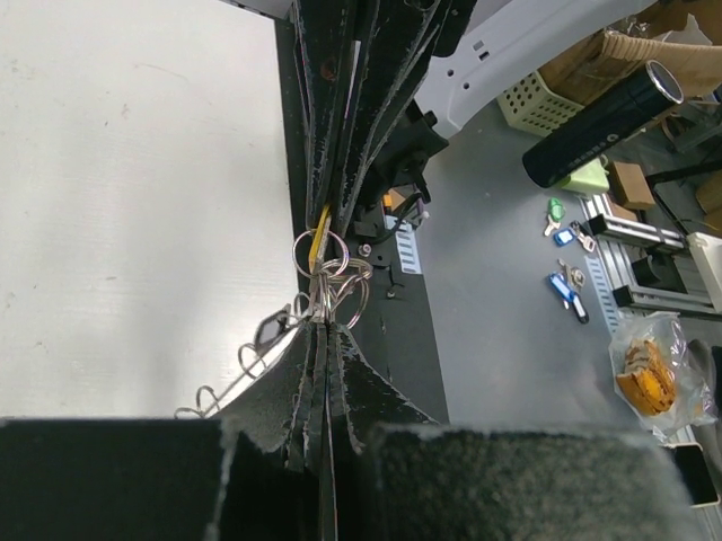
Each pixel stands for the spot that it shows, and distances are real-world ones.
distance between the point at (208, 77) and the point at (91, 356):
12.9 in
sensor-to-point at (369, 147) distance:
6.2 in
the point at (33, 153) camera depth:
15.5 in
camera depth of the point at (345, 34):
5.4 in
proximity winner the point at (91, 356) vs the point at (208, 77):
The point at (91, 356)
